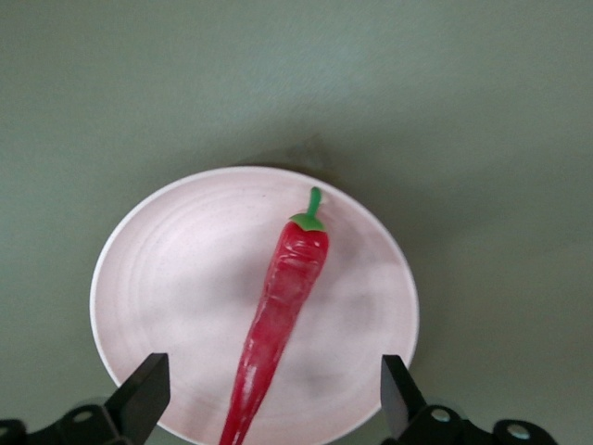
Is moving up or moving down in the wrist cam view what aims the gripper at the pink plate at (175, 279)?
up
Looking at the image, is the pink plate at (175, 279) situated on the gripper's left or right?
left
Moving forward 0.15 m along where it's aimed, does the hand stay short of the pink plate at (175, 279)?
Nope.
